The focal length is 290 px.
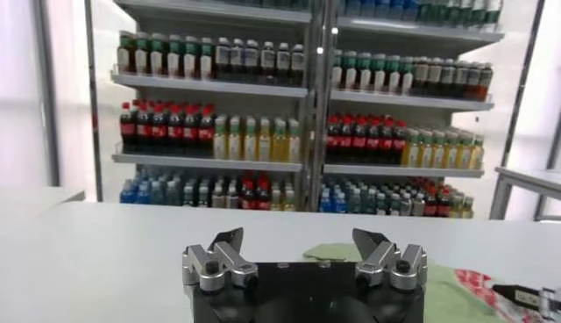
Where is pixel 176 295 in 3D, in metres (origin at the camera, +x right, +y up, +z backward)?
(-0.124, -0.153, -0.342)

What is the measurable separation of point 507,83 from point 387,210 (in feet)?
3.065

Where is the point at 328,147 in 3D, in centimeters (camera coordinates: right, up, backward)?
(23.7, 9.1, -144.1)

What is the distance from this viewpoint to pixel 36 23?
5.773 feet

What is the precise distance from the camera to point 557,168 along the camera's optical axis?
2206 mm

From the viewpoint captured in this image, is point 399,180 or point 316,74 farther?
point 399,180

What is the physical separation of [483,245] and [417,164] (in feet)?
3.375

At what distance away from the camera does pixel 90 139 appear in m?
1.987

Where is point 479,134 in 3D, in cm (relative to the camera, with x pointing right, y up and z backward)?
(108.3, 17.1, -155.7)

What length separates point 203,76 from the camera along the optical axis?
133.9cm

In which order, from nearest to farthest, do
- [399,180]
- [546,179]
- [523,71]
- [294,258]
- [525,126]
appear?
[294,258], [546,179], [523,71], [399,180], [525,126]

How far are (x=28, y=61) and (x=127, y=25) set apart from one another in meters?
0.799

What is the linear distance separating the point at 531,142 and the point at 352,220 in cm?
239.6

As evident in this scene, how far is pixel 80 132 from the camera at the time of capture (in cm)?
197.1

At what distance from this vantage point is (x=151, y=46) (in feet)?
4.265

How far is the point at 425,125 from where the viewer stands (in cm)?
177.0

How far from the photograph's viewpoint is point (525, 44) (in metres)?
1.353

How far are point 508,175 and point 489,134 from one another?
0.402m

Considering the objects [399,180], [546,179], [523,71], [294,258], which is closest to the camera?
[294,258]

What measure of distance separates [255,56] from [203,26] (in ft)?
1.357

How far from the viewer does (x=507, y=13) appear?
4.839 ft

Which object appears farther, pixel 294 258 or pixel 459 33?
pixel 459 33
